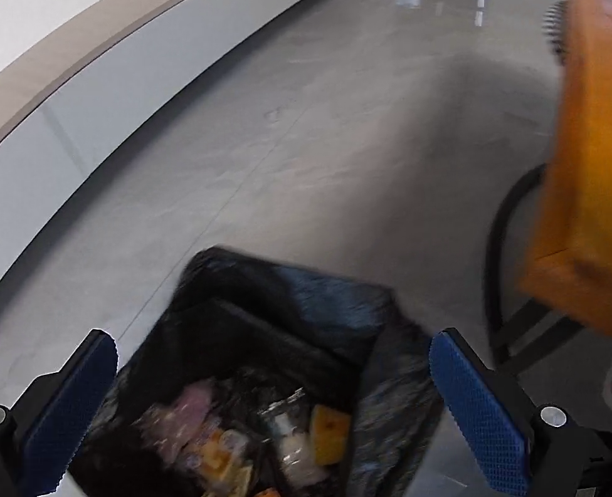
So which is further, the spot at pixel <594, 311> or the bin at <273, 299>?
The bin at <273, 299>
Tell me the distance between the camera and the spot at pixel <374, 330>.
388 mm
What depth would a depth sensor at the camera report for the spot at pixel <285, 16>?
1223 mm
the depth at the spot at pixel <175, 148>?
867 mm
